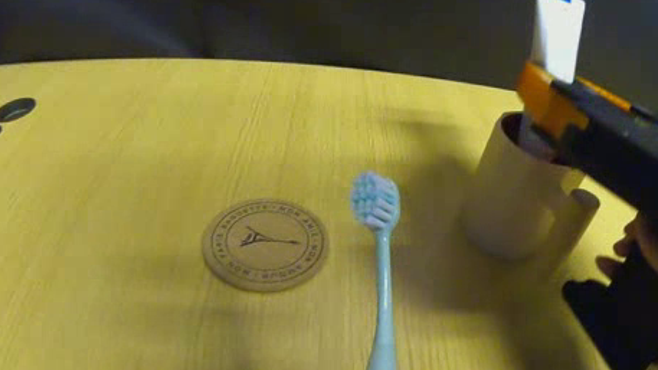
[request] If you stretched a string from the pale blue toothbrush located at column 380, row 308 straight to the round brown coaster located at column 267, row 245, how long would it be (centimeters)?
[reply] 17.5 centimeters
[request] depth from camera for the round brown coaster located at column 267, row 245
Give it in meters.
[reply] The camera is 0.310 meters from the round brown coaster located at column 267, row 245.
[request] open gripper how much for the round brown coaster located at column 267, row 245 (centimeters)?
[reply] 8.6 centimeters or so.
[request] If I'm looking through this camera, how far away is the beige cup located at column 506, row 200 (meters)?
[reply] Estimated at 0.318 meters.
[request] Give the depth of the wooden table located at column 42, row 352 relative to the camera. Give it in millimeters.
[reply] Maybe 207 millimeters.
